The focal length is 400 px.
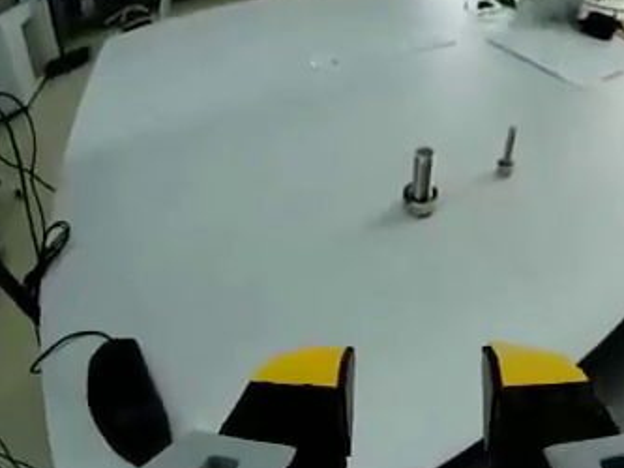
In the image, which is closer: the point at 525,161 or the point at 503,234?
the point at 503,234

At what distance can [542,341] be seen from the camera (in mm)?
272

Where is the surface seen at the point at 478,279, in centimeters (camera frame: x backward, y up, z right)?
(-32.4, -4.3, 14.3)

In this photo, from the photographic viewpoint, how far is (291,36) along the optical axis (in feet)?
2.517

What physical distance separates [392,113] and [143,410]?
0.465 m

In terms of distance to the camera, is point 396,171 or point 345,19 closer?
point 396,171

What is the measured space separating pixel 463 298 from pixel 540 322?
6.9 centimetres

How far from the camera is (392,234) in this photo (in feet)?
1.221

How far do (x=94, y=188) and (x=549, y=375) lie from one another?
1.775 feet

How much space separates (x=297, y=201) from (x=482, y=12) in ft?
2.641

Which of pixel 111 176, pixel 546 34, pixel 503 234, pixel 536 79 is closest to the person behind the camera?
pixel 503 234

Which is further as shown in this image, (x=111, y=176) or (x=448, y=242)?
(x=111, y=176)

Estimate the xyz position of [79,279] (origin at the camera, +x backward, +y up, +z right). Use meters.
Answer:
(-0.376, -0.058, -0.255)

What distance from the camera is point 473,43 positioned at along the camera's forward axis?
0.682 metres

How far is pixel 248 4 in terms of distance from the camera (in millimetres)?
1004

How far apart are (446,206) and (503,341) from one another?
0.156 metres

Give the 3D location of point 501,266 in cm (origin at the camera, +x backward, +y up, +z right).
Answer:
(-32.9, -3.3, 16.8)

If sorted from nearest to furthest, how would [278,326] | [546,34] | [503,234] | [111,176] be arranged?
[278,326]
[503,234]
[111,176]
[546,34]

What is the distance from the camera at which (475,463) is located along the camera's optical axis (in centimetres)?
22.6

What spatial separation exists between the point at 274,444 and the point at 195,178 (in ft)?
1.400

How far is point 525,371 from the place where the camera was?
83mm

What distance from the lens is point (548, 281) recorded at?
0.307 m

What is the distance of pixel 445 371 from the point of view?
27.5cm
